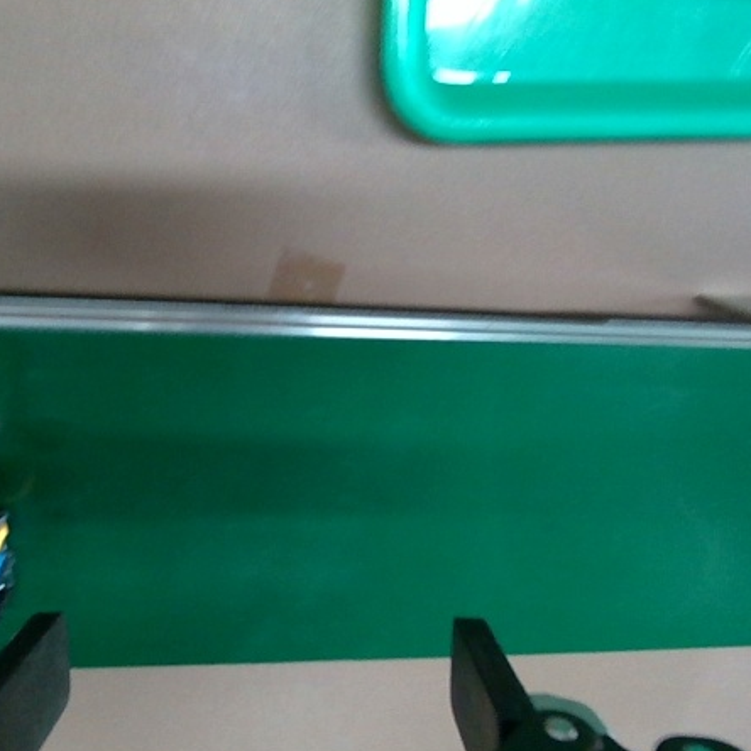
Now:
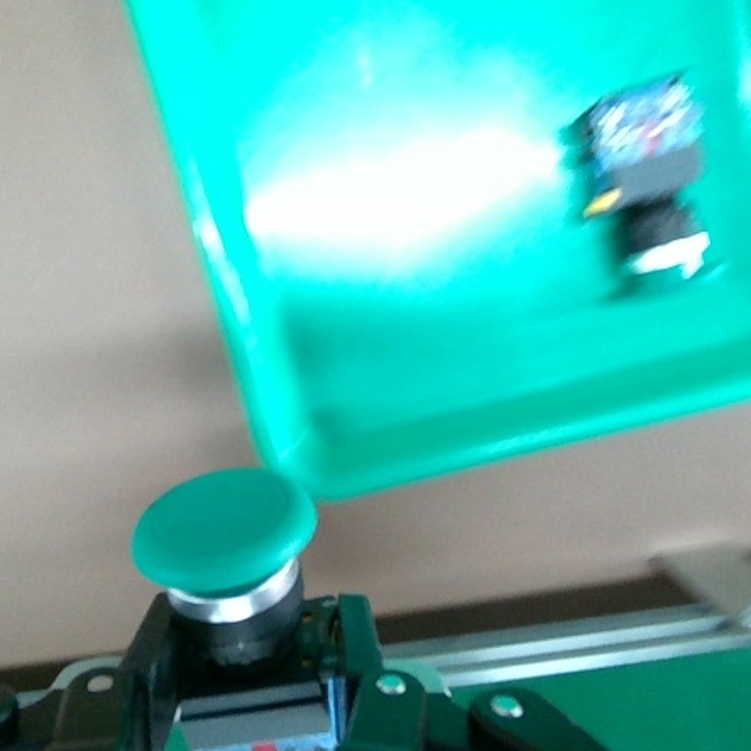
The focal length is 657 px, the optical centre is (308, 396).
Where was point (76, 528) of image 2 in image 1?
[109, 125]
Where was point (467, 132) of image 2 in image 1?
out of view
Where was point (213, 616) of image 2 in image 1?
moved
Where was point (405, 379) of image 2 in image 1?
[540, 32]
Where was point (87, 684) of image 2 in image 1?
on the gripper
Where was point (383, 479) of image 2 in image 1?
[503, 130]
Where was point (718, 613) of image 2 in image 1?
out of view
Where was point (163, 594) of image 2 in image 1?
on the gripper
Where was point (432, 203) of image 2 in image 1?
out of view
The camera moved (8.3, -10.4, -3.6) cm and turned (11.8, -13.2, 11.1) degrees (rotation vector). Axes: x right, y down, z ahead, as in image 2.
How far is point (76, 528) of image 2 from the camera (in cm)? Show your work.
Match in image 1: (109, 125)
Lens distortion: small
Corrected for the turn = (109, 125) rotated by (-11.8, 13.2, -11.1) degrees = (241, 306)
Disparity in y = 306 - 528 = -222 px
Pixels from centre = 306 - 396 = -90 px
Depth = (focal length × move down - pixels from centre × move ahead) / disparity = (657 × (-10.4) - (-90) × (-3.6)) / (-222) = (-6832.8 - 324) / (-222) = -7156.8 / (-222) = 32.2 cm
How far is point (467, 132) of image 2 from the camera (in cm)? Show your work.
Match in image 1: out of view, so can't triangulate
Estimated depth ≈ 27.1 cm
